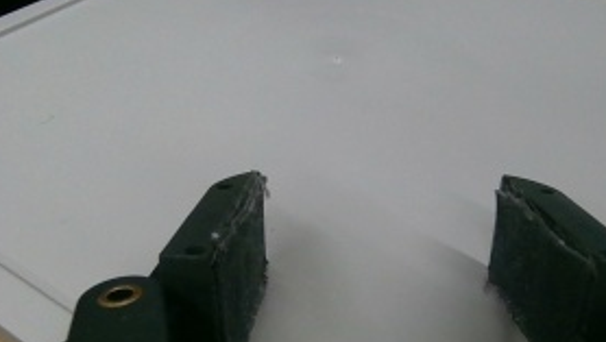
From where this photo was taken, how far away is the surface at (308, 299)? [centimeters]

That's 10.5 cm.

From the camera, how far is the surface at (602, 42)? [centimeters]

It's 18.8 cm away.

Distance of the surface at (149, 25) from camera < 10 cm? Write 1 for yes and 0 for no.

0

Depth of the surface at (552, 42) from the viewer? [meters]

The surface at (552, 42) sits about 0.188 m away.

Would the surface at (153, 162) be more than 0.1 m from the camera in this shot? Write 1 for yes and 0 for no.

1

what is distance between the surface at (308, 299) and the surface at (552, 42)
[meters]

It comes to 0.154 m.

